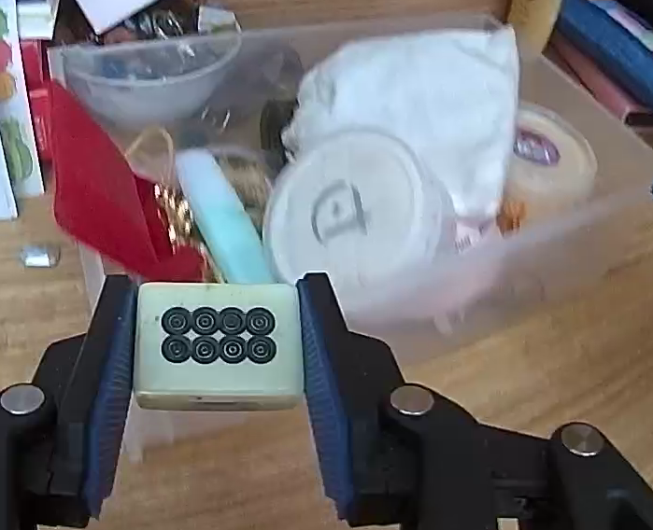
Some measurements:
Depth of the white cloth at (416,95) from the viewer, in cm? Roughly is fine. Format: JSON
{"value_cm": 23}

Depth to the cream mahjong tile at (217,347), please. [cm] Roughly is fine. Format: JSON
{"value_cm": 11}

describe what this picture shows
A black gripper with blue pads holds a small marked tile in front of a clear plastic bin of assorted items, including round containers, white cloth and red fabric, on a wooden surface.

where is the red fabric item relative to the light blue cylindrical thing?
The red fabric item is just to the left of the light blue cylindrical thing.

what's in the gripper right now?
It's holding an off-white rectangular tile with dark ring-shaped markings on its face.

How much farther than the surface at (373,433) is the red pouch at (103,184) from the camera, in cm? Roughly is fine. Format: JSON
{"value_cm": 8}

